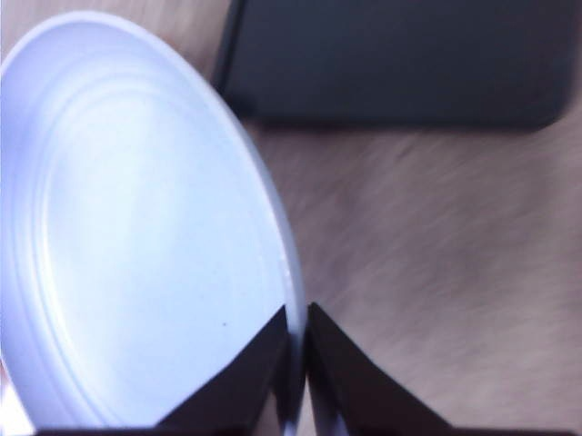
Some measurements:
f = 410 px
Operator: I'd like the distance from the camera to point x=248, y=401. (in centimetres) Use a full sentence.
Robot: From the viewpoint of this photo, point x=248, y=401 is 7 centimetres away.
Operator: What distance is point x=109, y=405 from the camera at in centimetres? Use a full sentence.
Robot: The distance from the camera to point x=109, y=405 comes out to 19 centimetres.
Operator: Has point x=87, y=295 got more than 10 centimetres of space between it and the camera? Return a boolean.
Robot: true
